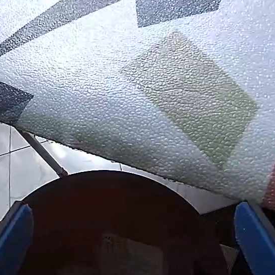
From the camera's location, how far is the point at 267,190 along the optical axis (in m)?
0.14

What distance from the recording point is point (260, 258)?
9.1 cm

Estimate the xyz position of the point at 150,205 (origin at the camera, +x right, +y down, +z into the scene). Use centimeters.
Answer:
(1.4, 7.7, 34.3)

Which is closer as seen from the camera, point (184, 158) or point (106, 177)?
point (184, 158)

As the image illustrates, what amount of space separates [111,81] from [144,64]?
23 mm

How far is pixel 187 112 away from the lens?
0.541 ft

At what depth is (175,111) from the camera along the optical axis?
0.548ft

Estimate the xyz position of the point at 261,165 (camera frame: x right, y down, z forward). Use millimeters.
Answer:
(61, 14, 143)

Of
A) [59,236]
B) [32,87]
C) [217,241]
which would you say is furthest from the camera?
[59,236]

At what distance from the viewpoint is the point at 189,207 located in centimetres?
29.2

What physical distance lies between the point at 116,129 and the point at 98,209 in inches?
9.14

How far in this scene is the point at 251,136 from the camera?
0.15m

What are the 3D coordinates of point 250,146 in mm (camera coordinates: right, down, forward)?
(56, 5, 148)

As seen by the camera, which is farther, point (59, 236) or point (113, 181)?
point (59, 236)

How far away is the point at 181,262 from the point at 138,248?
0.05 metres

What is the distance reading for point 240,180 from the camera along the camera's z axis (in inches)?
5.73

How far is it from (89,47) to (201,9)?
8.6 cm

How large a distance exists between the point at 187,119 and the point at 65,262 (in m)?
0.34

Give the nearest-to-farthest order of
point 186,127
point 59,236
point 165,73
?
point 186,127 → point 165,73 → point 59,236

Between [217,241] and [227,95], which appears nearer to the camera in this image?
[227,95]

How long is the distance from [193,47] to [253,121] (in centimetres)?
6.7

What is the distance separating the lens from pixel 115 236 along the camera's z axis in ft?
1.19

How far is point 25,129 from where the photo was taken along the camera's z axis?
0.20 meters
